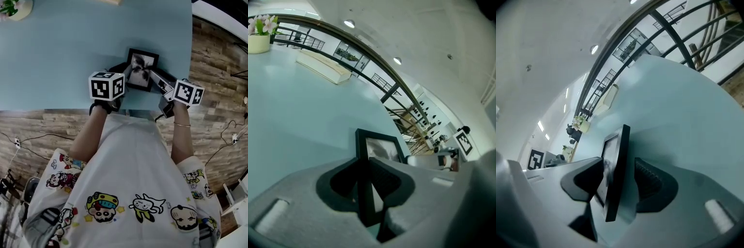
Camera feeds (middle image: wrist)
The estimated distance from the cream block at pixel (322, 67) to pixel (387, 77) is 6.06 m.
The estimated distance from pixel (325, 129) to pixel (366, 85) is 0.53 m.
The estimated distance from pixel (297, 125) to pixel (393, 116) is 3.80 m.
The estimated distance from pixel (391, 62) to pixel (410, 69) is 1.70 m.
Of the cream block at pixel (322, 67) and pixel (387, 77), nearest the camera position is the cream block at pixel (322, 67).
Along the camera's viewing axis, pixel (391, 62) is 4.26 m out.
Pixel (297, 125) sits 0.07 m from the camera.
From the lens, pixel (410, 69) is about 3.47 m away.
